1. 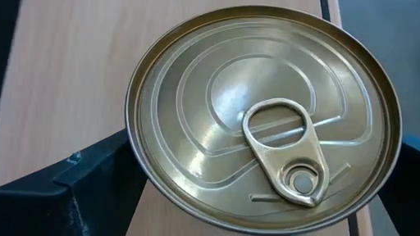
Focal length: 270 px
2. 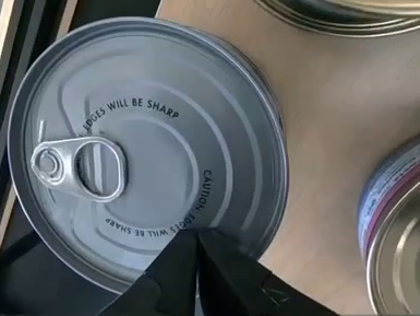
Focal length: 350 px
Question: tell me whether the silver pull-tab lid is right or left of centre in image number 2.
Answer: left

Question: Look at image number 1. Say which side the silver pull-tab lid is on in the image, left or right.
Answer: right

